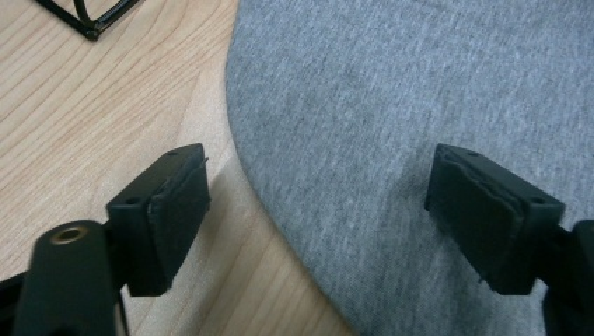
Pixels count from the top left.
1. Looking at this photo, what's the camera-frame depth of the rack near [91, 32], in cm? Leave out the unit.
11.9
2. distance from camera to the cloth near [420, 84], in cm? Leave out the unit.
10.0
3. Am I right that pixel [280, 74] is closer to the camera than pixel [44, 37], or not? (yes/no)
Yes
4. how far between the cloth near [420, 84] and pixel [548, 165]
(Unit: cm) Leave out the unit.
4.6
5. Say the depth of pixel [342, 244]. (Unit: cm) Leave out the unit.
9.7
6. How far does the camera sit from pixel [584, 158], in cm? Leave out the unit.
9.6
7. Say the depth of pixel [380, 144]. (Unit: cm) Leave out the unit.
9.4
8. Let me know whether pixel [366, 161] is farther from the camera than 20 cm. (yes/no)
No
